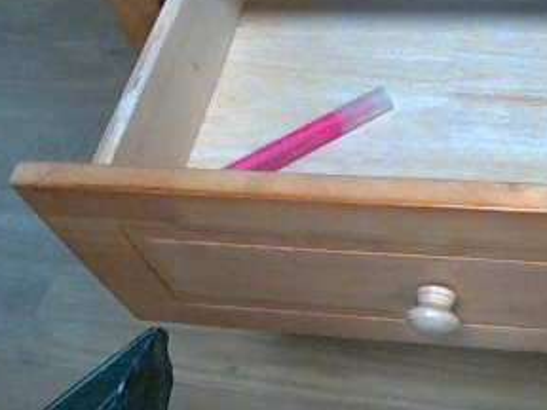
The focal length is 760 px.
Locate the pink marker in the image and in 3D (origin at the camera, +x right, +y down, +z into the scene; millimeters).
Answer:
[310, 130], at (23, -44, 448)

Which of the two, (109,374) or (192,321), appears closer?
(109,374)

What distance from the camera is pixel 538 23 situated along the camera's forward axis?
18.26 inches

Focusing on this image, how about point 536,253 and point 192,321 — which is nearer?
point 536,253

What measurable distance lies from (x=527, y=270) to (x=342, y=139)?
0.168m

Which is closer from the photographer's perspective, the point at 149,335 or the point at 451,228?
the point at 149,335

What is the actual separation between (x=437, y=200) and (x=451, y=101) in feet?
0.579

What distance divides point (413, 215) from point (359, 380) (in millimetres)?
410

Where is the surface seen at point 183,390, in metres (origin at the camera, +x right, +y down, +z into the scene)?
(-0.079, 0.169, 0.721)

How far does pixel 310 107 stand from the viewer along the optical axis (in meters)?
0.473

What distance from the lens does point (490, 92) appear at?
445mm

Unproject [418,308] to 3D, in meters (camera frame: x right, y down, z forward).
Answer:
(0.067, 0.047, 0.343)

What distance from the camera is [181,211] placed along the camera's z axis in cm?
33.8

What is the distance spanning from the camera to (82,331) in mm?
791

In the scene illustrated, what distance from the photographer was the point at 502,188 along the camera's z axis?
28.5cm

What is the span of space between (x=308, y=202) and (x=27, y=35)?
87.0cm

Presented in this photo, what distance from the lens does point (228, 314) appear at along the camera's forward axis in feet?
1.401

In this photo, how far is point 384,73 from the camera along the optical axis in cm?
47.3
